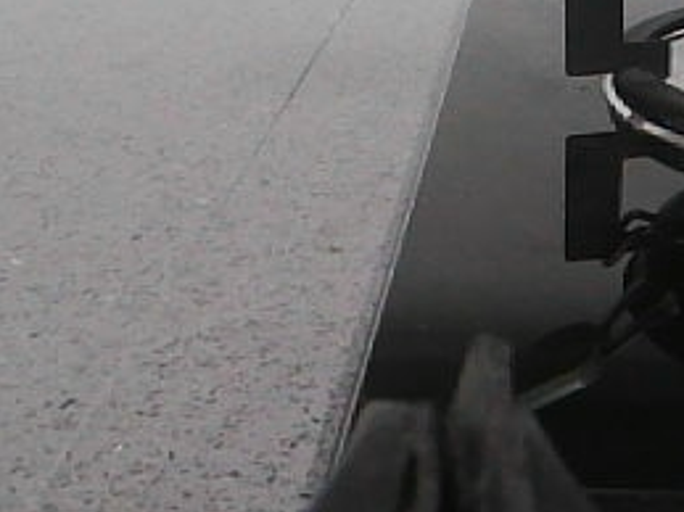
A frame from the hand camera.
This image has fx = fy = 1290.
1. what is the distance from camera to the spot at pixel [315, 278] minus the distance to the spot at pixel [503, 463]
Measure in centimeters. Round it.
roughly 25 cm
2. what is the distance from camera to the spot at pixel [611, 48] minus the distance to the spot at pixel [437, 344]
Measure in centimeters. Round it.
roughly 13 cm
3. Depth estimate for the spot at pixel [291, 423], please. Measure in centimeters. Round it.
roughly 29 cm
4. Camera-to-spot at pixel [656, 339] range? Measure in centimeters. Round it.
roughly 30 cm
